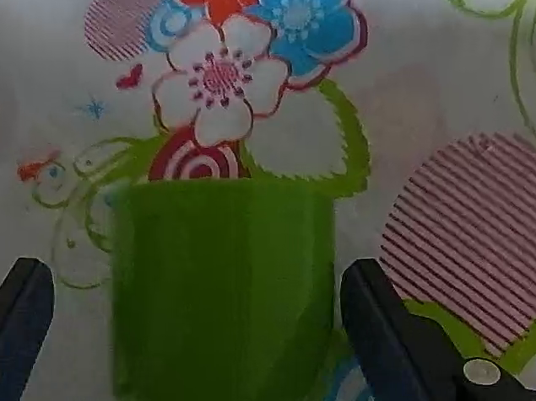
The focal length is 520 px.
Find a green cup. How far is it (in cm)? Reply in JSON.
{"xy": [219, 293], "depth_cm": 9.2}
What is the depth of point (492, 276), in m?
0.116
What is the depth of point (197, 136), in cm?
15.4
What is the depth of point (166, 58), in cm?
16.6
